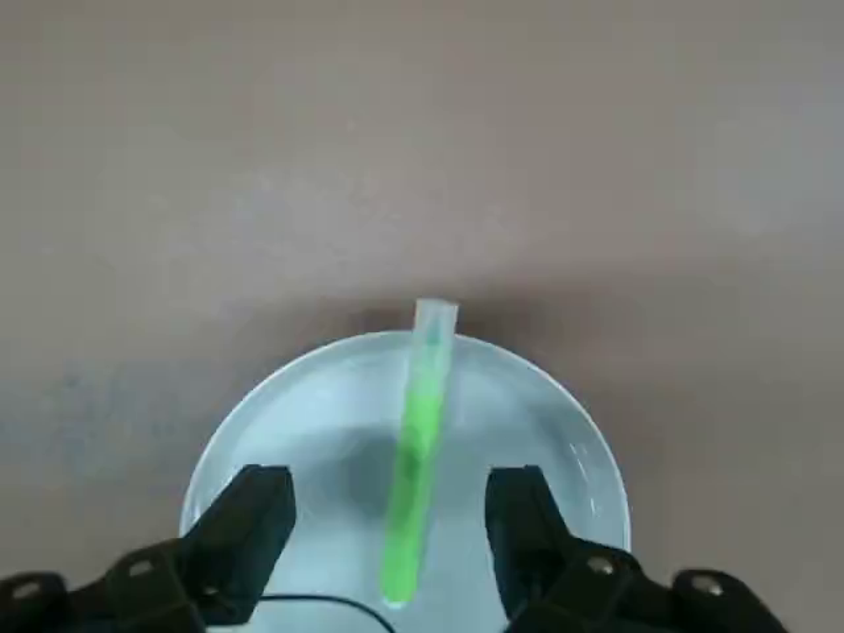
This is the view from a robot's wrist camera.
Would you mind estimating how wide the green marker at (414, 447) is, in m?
0.016 metres
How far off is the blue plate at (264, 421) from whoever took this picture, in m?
0.209 metres
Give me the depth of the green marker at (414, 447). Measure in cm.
20.2 centimetres
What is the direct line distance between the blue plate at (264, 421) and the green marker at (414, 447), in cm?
6.3 centimetres
